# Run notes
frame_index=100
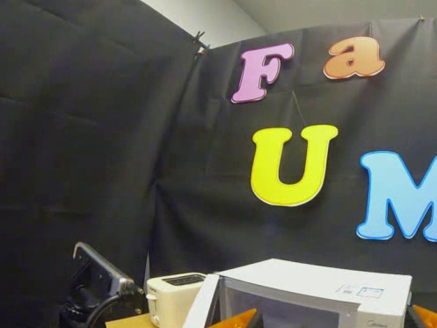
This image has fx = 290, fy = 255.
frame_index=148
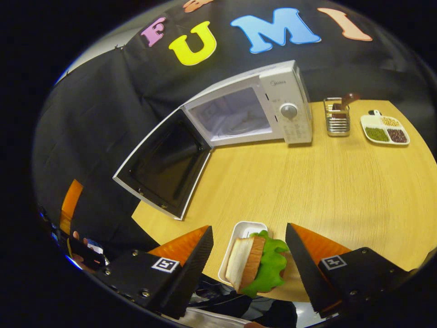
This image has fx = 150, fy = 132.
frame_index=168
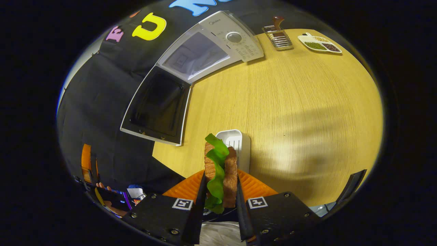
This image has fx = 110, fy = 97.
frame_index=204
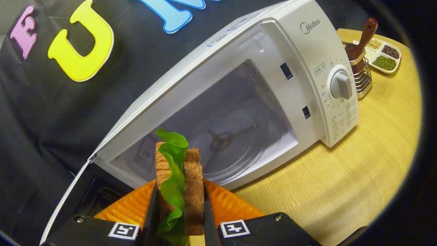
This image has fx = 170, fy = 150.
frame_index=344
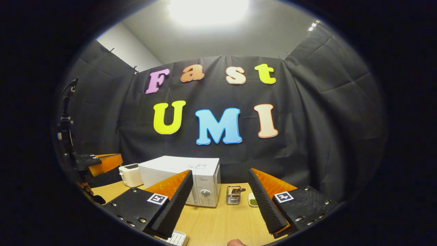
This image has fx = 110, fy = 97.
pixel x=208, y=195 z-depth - 0.38 m
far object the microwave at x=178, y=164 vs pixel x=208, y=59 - Pixel x=208, y=59
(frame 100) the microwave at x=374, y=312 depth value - 0.33 m
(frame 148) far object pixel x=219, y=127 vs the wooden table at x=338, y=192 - Pixel x=219, y=127
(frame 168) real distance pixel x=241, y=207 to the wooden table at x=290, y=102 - 0.23 m
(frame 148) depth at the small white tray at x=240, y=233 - 0.24 m
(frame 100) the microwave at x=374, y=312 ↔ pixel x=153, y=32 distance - 1.58 m
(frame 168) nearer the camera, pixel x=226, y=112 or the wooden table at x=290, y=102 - The wooden table at x=290, y=102
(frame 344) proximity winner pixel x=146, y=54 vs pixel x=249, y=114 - Pixel x=249, y=114
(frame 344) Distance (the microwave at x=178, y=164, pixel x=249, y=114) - 0.63 m
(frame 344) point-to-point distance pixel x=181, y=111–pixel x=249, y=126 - 0.54 m
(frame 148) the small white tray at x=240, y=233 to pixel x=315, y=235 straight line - 0.17 m
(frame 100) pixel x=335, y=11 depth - 2.09 m
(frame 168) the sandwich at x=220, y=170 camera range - 0.11 m
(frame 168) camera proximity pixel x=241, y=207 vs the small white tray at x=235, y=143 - Pixel x=241, y=207
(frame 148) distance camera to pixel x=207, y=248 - 0.12 m
